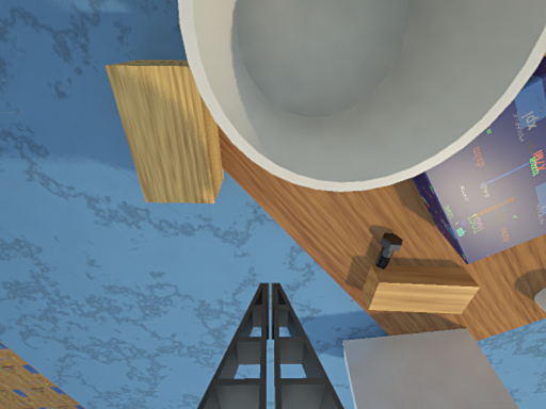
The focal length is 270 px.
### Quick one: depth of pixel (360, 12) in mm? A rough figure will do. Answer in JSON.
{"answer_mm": 114}

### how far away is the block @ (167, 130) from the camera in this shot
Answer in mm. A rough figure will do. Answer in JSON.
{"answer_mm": 119}

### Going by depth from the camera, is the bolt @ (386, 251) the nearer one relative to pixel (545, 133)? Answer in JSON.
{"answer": false}

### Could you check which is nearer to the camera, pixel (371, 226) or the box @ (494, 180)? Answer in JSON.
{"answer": "box @ (494, 180)"}

